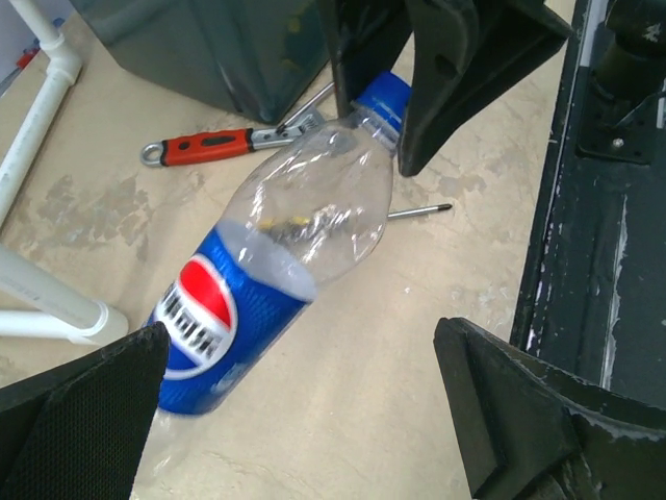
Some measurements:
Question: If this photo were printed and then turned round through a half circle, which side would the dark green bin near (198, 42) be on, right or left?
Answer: Right

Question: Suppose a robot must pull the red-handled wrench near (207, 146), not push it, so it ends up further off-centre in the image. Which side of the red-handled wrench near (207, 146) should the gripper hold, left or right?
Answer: Left

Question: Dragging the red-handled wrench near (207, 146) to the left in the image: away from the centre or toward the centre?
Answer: Away from the centre

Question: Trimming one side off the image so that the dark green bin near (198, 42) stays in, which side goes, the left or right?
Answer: Right

